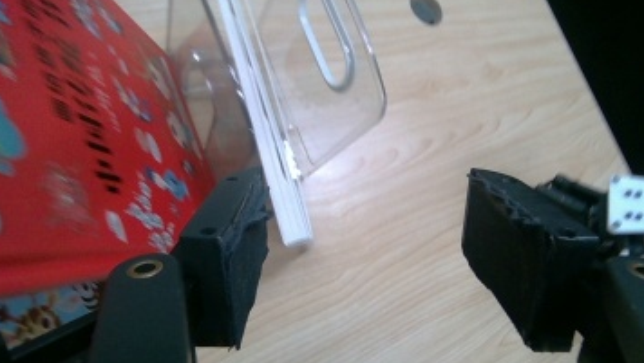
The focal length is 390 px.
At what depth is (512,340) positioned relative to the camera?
399 mm

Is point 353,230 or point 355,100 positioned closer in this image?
point 355,100

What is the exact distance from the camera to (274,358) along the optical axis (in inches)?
12.04

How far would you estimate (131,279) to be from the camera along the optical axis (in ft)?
0.22

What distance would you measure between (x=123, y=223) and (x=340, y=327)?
22.1 cm

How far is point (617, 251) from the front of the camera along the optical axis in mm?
349

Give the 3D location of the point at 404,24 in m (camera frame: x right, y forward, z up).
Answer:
(0.099, 0.472, 0.188)

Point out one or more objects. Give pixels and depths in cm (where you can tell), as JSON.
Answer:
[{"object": "clear holder", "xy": [322, 65]}, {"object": "red book", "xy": [44, 127], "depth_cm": 14.5}]

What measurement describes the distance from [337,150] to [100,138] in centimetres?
16.2

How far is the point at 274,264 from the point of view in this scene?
0.33 meters

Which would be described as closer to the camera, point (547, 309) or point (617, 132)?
point (547, 309)

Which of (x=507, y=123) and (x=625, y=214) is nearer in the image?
(x=625, y=214)

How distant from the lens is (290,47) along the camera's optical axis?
0.31 meters

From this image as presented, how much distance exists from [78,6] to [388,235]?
0.964 ft

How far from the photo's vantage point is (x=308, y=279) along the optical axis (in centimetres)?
33.5

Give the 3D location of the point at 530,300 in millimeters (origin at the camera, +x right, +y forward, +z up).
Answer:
(41, 75, -23)

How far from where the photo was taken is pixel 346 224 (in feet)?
1.19

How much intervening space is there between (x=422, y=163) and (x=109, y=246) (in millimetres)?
331
